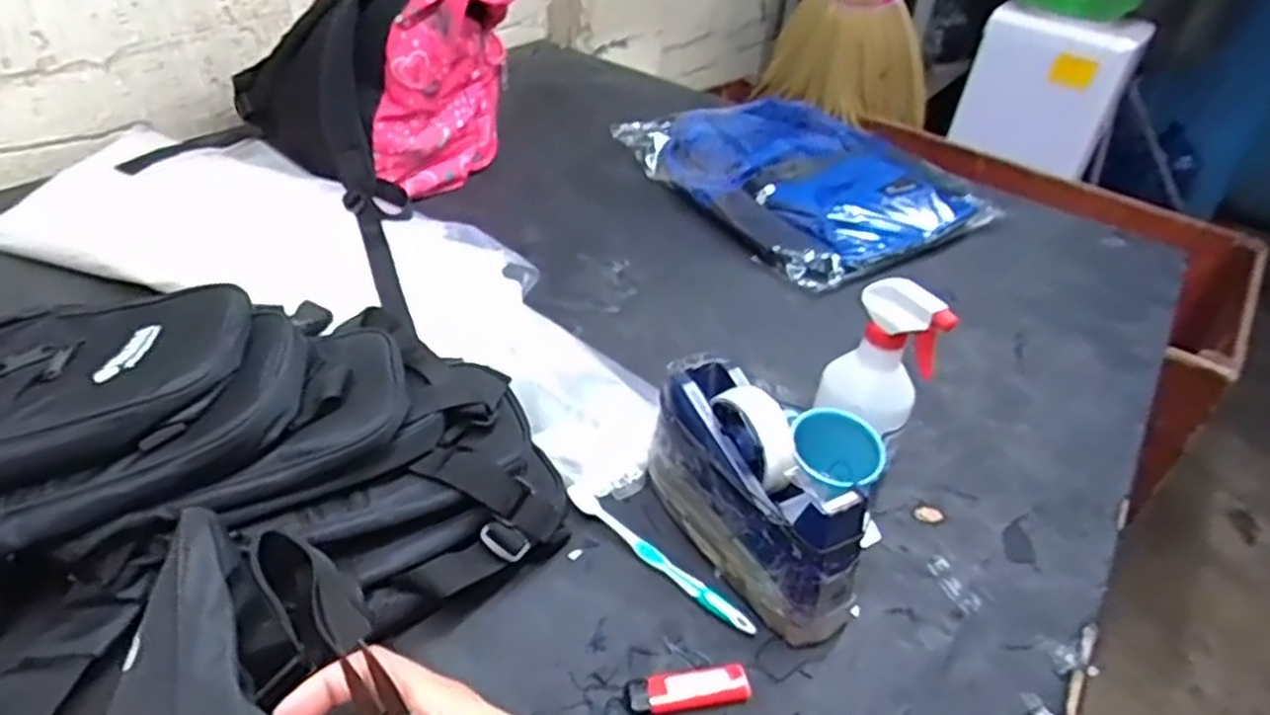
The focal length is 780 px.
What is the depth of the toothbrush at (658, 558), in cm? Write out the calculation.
Edge pixels: (571, 487), (752, 635)
True size across the line of sight: about 17.9 cm
Size in the image = sqrt((752 - 571)^2 + (635 - 487)^2) = 234 px
Depth = focal length * true size / size in the image = 780 * 17.9 / 234 = 59.7 cm
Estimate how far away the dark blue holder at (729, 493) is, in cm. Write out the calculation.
Edge pixels: (660, 397), (856, 602)
True size across the line of sight: about 21.6 cm
Size in the image = sqrt((856 - 660)^2 + (602 - 397)^2) = 284 px
Depth = focal length * true size / size in the image = 780 * 21.6 / 284 = 59.3 cm
